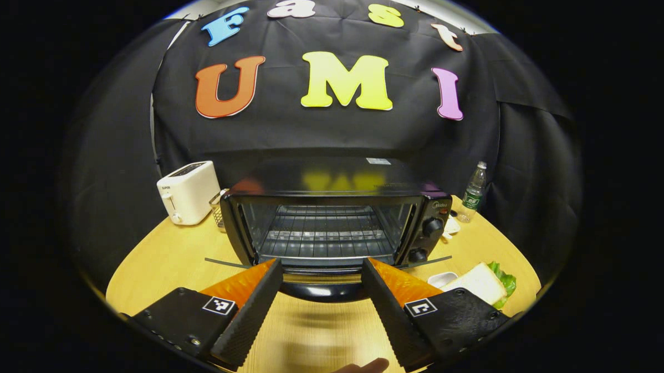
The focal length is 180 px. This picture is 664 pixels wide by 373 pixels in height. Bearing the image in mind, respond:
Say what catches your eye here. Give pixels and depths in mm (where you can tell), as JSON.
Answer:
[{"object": "black electric oven", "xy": [328, 210]}, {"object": "water bottle", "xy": [474, 192]}, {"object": "white toaster", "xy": [188, 192], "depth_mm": 346}, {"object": "round wooden table", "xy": [168, 259]}, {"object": "wire rack", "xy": [323, 237]}]

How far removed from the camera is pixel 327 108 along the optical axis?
54.7cm

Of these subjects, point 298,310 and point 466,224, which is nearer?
point 298,310

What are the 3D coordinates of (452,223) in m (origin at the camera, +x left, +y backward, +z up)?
(-0.335, -0.398, -0.114)

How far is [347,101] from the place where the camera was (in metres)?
0.544

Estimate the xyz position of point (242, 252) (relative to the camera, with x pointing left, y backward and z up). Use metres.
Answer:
(0.143, -0.239, -0.120)

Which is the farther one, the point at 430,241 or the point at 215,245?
the point at 215,245

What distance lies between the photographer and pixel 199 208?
0.390m

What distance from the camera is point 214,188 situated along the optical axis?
1.625 ft

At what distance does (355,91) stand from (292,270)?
24.50 inches

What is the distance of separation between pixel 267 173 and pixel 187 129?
57.4 centimetres

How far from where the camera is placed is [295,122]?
55.2 cm

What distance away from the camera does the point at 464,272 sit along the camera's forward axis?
0.836ft

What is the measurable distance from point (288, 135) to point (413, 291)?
0.586m

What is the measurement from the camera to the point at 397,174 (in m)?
0.277

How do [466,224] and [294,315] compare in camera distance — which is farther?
[466,224]

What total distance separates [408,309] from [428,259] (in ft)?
1.057

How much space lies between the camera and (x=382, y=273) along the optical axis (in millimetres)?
115
